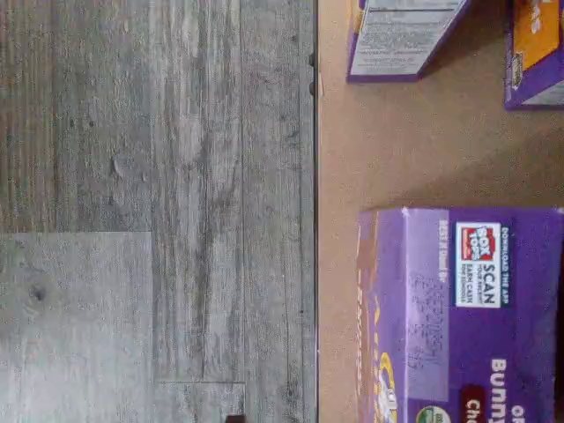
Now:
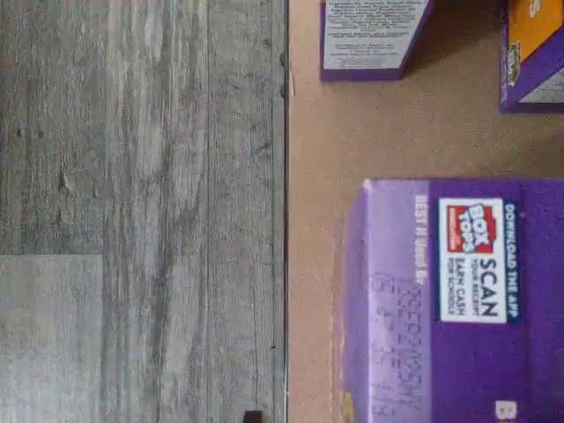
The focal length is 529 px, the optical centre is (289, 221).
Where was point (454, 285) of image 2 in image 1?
[465, 282]
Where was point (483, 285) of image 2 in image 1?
[485, 282]
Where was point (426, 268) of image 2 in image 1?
[446, 270]
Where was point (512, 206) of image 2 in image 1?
[506, 229]
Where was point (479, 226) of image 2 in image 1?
[483, 242]
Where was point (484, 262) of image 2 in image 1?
[486, 266]
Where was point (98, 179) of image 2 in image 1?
[144, 165]
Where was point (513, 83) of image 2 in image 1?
[516, 87]
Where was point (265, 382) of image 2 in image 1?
[295, 342]
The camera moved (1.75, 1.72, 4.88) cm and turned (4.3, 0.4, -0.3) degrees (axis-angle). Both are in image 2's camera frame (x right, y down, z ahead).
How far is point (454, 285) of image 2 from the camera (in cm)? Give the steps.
Match in image 1: (465, 282)
Lens distortion: small
Without the rotation = (465, 282) rotated by (-4.3, -0.4, 0.3) degrees = (462, 323)
Shift in y = 323 - 285 = 38 px
Pixels from centre = 323 - 221 = 102 px
Depth = (focal length * move down - pixels from centre * move ahead) / shift = (529 * 1.72 - 102 * 4.88) / 38 = (909.88 - 497.76) / 38 = 412.12 / 38 = 10.8 cm
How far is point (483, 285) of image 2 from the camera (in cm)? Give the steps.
Match in image 1: (485, 282)
Lens distortion: small
Without the rotation = (485, 282) rotated by (-4.3, -0.4, 0.3) degrees = (483, 323)
Shift in y = 323 - 285 = 38 px
Pixels from centre = 323 - 221 = 102 px
Depth = (focal length * move down - pixels from centre * move ahead) / shift = (529 * 1.72 - 102 * 4.88) / 38 = (909.88 - 497.76) / 38 = 412.12 / 38 = 10.8 cm
